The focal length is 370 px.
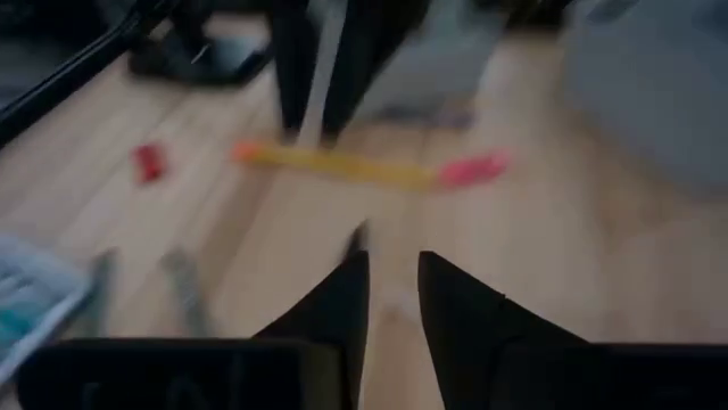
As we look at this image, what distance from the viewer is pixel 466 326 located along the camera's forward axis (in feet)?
0.23

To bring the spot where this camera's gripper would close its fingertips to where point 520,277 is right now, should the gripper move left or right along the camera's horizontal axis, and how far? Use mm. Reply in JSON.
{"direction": "right", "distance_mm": 91}

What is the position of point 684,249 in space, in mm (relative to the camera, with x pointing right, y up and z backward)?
(216, -28, -248)

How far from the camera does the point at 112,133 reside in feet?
1.18

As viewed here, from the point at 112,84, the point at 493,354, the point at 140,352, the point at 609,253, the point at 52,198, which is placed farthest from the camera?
the point at 112,84

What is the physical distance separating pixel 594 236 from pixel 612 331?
0.07 meters

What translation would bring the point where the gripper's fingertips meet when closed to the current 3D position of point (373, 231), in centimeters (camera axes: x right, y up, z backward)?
(-0.5, 0.2, -16.0)

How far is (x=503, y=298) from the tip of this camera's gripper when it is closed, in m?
0.04

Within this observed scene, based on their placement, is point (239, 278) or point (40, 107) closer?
point (239, 278)

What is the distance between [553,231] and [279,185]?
213 millimetres

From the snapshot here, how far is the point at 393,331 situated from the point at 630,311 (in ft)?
0.48

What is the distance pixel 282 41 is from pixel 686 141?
0.29 m

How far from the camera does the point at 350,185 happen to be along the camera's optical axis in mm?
300

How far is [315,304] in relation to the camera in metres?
0.07

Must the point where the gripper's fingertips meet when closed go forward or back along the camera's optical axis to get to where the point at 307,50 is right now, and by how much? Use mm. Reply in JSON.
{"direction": "forward", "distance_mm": 57}

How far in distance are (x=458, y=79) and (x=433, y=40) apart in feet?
0.18

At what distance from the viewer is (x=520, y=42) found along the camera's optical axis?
436 mm

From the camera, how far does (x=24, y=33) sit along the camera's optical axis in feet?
1.52

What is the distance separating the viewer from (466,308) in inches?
2.78

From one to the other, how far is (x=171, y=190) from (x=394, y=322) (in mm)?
215

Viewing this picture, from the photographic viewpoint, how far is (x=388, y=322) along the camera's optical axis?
22.6 cm

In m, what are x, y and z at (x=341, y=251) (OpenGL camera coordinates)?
(-0.017, -0.030, -0.260)

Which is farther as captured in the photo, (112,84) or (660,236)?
(112,84)

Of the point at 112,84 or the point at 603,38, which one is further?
the point at 112,84

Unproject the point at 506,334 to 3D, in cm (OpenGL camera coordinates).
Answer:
(2.3, -2.1, -6.1)

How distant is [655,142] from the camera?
286mm

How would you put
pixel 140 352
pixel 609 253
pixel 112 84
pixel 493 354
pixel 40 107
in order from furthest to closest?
pixel 112 84 → pixel 40 107 → pixel 609 253 → pixel 493 354 → pixel 140 352
